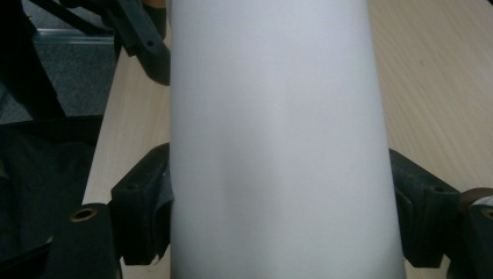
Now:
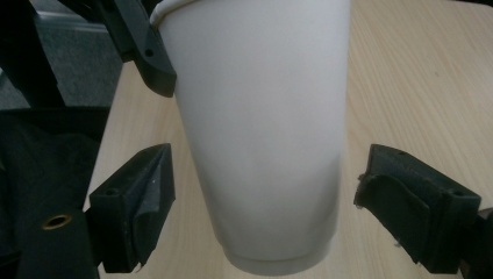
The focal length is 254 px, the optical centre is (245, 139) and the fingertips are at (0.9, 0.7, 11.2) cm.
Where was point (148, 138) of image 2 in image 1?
[140, 141]
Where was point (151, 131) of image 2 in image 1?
[143, 133]
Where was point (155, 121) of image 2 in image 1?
[146, 122]
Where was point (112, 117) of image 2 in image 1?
[105, 122]
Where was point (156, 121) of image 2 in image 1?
[147, 122]
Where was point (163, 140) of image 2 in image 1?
[154, 141]
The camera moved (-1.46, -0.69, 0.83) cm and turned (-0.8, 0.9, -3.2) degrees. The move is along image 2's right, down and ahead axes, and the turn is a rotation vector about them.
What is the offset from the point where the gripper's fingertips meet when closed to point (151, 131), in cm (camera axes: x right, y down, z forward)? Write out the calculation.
In image 1: (143, 133)
Lens distortion: small, but the parallax is too slight for a reliable depth
Depth by eye ≈ 23.4 cm
Right of the camera = (x - centre x) × depth / focal length = (151 - 245) × 23.4 / 254 = -8.7 cm
Down from the camera = (y - centre y) × depth / focal length = (131 - 139) × 23.4 / 254 = -0.7 cm
Offset = (right, down, depth) - fingertips = (-8.7, -0.7, 23.4) - (0.9, 0.7, 11.2) = (-9.6, -1.4, 12.2) cm
Would closing now pinch that exact spot? no
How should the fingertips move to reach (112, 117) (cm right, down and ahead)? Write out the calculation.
In image 1: (105, 122)
Lens distortion: small
Corrected for the turn = (105, 122) rotated by (0.8, -0.9, 3.2) degrees = (101, 110)
Disparity in x = 101 - 112 = -11 px
Pixels from centre = 101 - 245 = -144 px
Depth = (focal length × move right - pixels from centre × move ahead) / disparity = (254 × (-1.46) - (-144) × 0.83) / (-11) = (-370.84 - (-119.52)) / (-11) = -251.32 / (-11) = 22.8 cm
Right of the camera ≈ -12.1 cm
Down from the camera ≈ -1.9 cm
Offset = (right, down, depth) - fingertips = (-12.1, -1.9, 22.8) - (0.9, 0.7, 11.2) = (-13.0, -2.6, 11.6) cm
Would closing now pinch that exact spot? no
